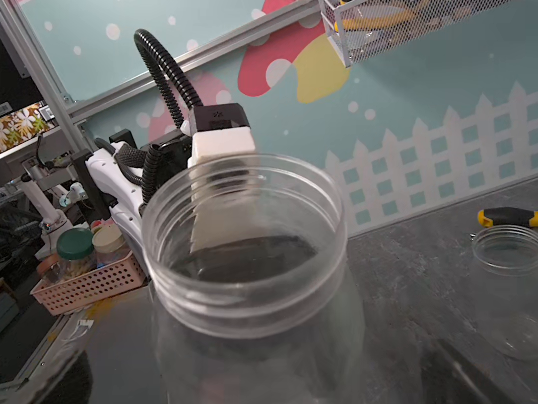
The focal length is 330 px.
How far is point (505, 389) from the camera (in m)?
0.354
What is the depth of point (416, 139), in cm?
68.1
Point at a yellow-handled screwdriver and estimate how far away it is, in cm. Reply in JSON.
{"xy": [511, 214], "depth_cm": 52.7}
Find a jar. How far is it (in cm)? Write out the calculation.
Pixel: (511, 271)
Endpoints: (510, 225), (516, 357)
Apparent size = sqrt((516 - 510)**2 + (357 - 225)**2) = 132 px
Physical size ~ 13.8 cm
Distance = focal length * physical size / apparent size = 330 * 13.8 / 132 = 34.5 cm
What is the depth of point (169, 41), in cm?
63.8
